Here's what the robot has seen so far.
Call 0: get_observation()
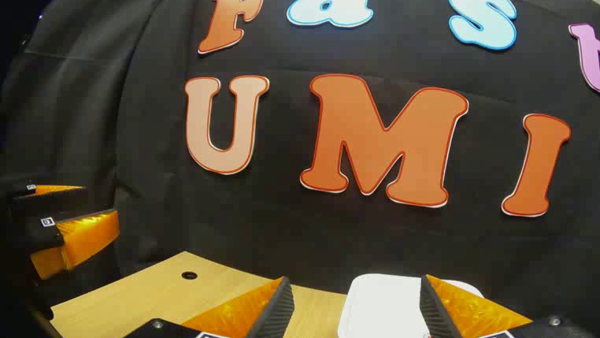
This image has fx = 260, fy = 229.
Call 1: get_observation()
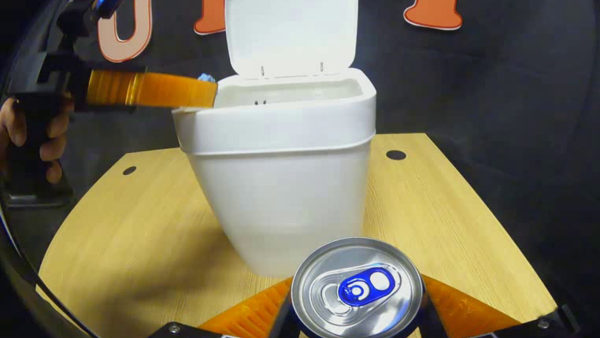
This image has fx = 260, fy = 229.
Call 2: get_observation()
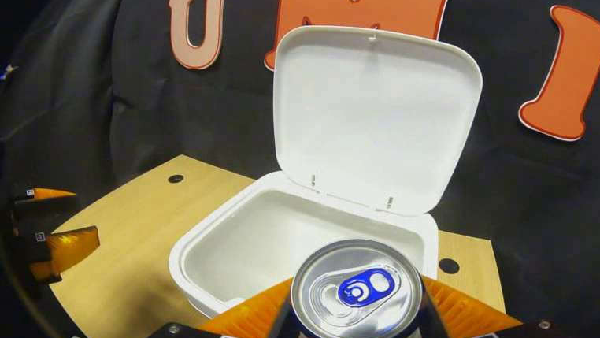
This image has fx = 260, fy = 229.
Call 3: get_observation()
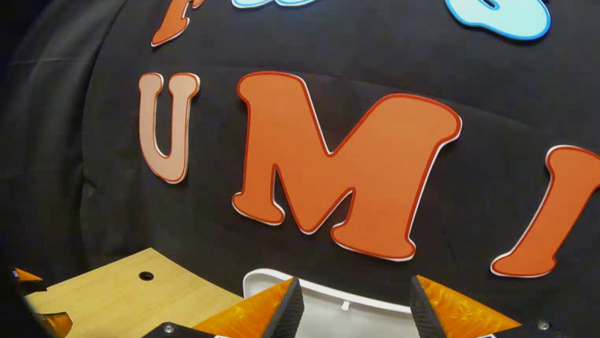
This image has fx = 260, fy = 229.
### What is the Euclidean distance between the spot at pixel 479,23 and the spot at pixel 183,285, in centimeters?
101.0 cm

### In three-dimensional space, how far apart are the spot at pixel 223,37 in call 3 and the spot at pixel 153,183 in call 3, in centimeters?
46.9 cm

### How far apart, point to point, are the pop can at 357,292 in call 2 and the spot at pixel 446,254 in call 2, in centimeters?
53.8 cm

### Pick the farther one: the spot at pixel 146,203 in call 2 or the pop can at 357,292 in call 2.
The spot at pixel 146,203 in call 2

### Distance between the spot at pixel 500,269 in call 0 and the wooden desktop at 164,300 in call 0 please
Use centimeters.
91.0 cm

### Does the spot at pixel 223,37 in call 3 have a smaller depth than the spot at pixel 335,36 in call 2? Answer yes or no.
No

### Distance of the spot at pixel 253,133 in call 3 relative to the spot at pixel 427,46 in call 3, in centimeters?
30.5 cm

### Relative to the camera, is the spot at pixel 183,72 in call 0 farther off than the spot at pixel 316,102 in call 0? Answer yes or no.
Yes

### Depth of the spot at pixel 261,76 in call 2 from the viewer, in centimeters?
51.8 cm

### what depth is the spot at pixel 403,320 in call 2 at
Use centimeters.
9.3 cm

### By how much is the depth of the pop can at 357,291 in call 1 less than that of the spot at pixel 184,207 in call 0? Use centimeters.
67.3 cm

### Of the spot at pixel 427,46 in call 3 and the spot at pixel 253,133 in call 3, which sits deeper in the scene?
The spot at pixel 253,133 in call 3

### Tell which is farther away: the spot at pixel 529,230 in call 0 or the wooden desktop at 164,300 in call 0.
The wooden desktop at 164,300 in call 0

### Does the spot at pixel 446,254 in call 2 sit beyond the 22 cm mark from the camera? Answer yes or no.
Yes

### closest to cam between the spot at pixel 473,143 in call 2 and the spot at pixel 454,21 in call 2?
The spot at pixel 454,21 in call 2

